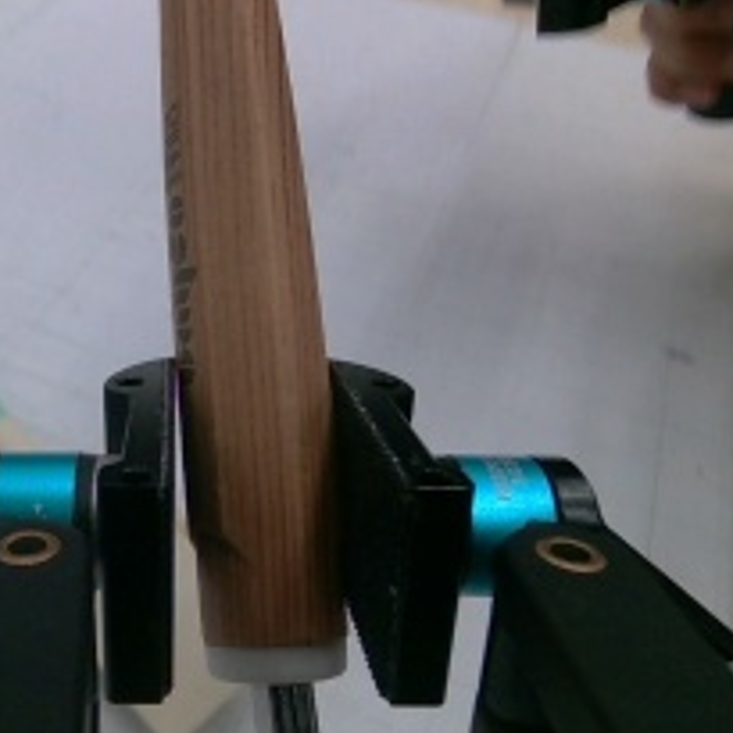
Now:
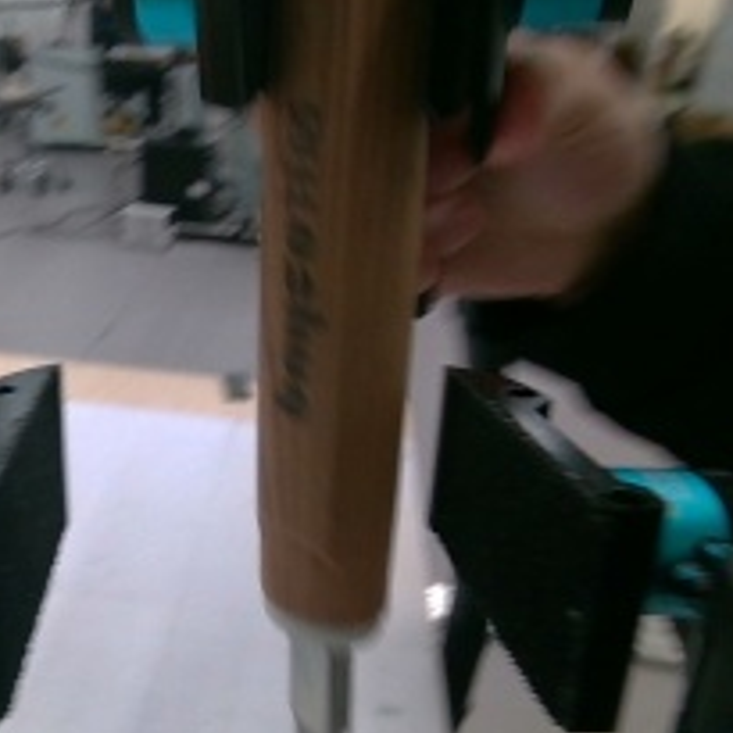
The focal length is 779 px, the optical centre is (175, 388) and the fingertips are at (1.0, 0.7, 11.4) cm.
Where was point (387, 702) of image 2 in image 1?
[677, 345]
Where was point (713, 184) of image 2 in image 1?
out of view
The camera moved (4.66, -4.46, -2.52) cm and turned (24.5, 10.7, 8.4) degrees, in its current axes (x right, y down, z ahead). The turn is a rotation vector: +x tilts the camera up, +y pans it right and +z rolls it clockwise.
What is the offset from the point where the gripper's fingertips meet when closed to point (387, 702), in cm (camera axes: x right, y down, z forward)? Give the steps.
Same point in image 1: (677, 345)
Lens distortion: small
With the camera's turn undone = (677, 345) rotated by (-24.5, -10.7, -8.4) degrees = (522, 617)
Disparity in x = 522 - 387 = 135 px
Pixels from centre = 522 - 175 = 347 px
Depth = (focal length * move right - pixels from centre * move ahead) / disparity = (779 * 4.66 - 347 * (-2.52)) / 135 = (3630.14 - (-874.44)) / 135 = 4504.58 / 135 = 33.4 cm
Right of the camera = (x - centre x) * depth / focal length = (387 - 175) * 33.4 / 779 = 9.1 cm
Down from the camera = (y - centre y) * depth / focal length = (702 - 388) * 33.4 / 779 = 13.5 cm
From the fingertips = (right, down, depth) - fingertips = (9.1, 13.5, 33.4) - (1.0, 0.7, 11.4) = (8.1, 12.8, 22.0) cm
Between the fingers? no
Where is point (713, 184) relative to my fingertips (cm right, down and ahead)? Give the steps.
Same point in image 1: out of view, so can't triangulate
Depth ~ 23.0 cm
Right of the camera ~ 16.1 cm
Down from the camera ~ -6.1 cm
From the fingertips = (right, down, depth) - fingertips = (16.1, -6.1, 23.0) - (1.0, 0.7, 11.4) = (15.1, -6.8, 11.6) cm
Between the fingers? no
